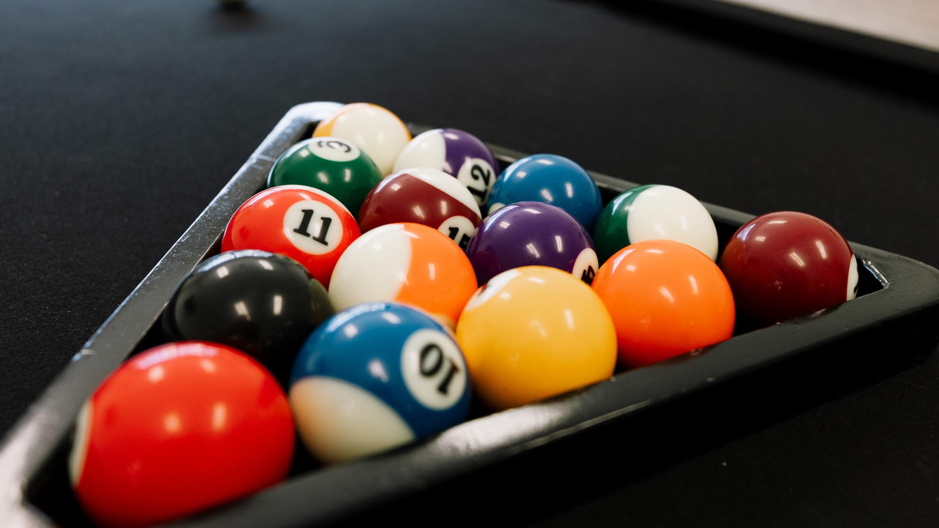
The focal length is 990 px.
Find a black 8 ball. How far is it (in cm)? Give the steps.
Position in the image: (249, 306)
Opposite edges: (171, 301), (331, 312)
Size in pixels = √((331 − 171)² + (312 − 301)²) = 160 px
True size ≈ 5.3 cm
Depth = focal length × true size ÷ size in pixels = 990 × 5.3 ÷ 160 = 32.8 cm
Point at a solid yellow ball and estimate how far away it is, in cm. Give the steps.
Position in the image: (535, 337)
Opposite edges: (461, 347), (613, 325)
Size in pixels = √((613 − 461)² + (347 − 325)²) = 154 px
True size ≈ 5.2 cm
Depth = focal length × true size ÷ size in pixels = 990 × 5.2 ÷ 154 = 33.4 cm
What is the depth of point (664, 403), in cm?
29.7
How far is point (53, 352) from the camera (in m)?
0.352
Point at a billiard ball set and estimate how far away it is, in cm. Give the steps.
Position in the image: (419, 312)
Opposite edges: (85, 403), (828, 226)
Size in pixels = √((828 − 85)² + (403 − 226)²) = 764 px
True size ≈ 26.8 cm
Depth = focal length × true size ÷ size in pixels = 990 × 26.8 ÷ 764 = 34.7 cm
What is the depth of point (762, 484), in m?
0.303
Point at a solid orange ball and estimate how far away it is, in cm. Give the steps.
Position in the image: (664, 301)
Opposite edges: (591, 283), (734, 319)
Size in pixels = √((734 − 591)² + (319 − 283)²) = 147 px
True size ≈ 5.4 cm
Depth = focal length × true size ÷ size in pixels = 990 × 5.4 ÷ 147 = 36.4 cm
